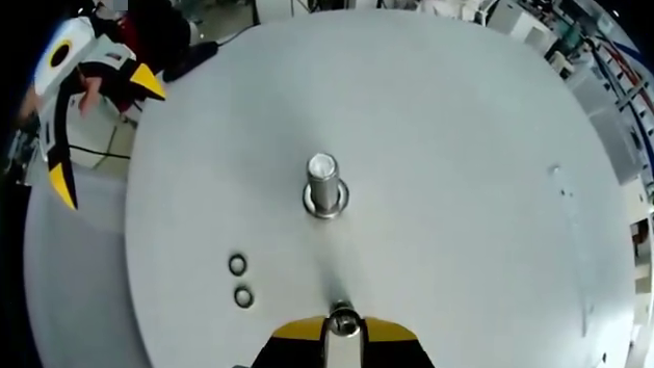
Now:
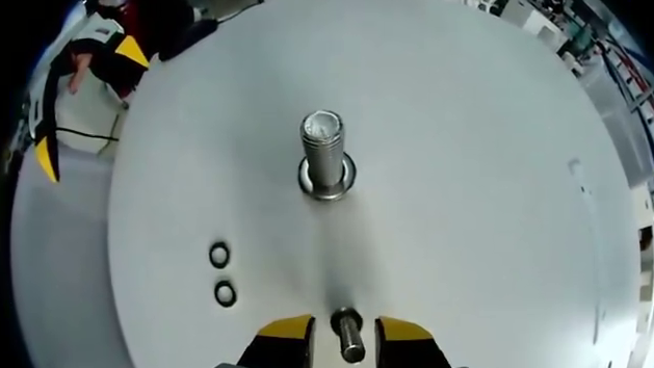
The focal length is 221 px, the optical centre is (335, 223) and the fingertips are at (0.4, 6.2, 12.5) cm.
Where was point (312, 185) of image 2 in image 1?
[314, 206]
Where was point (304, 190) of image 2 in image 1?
[307, 209]
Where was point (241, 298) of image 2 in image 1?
[257, 300]
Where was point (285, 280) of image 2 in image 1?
[296, 285]
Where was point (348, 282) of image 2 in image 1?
[348, 287]
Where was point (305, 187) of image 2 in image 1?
[308, 207]
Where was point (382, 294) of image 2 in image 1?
[375, 297]
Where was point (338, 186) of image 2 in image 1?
[335, 207]
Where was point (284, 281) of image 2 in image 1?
[295, 286]
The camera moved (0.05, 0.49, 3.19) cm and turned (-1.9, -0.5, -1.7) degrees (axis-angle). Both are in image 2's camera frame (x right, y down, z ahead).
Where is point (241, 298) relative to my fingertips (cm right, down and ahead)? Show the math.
Same point in image 1: (257, 300)
Lens distortion: too large to triangulate
Depth: about 13.6 cm
Right of the camera: about -6.4 cm
Down from the camera: about 5.1 cm
From the fingertips = (right, down, depth) - fingertips = (-6.4, 5.1, 13.6) - (0.4, 6.2, 12.5) = (-6.8, -1.1, 1.1) cm
Would the fingertips close on that exact spot? no
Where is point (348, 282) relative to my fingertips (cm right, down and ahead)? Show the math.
Same point in image 1: (348, 287)
Lens distortion: small
With the camera's turn undone = (348, 287) rotated by (1.9, 0.5, 1.7) degrees = (348, 280)
Disparity in y = 280 - 282 = -2 px, too small to triangulate
Depth: about 13.9 cm
Right of the camera = (x - centre x) * depth / focal length = (348 - 335) * 13.9 / 221 = 0.8 cm
Down from the camera = (y - centre y) * depth / focal length = (282 - 223) * 13.9 / 221 = 3.7 cm
From the fingertips = (right, down, depth) - fingertips = (0.8, 3.7, 13.9) - (0.4, 6.2, 12.5) = (0.4, -2.5, 1.4) cm
Would the fingertips close on that exact spot? no
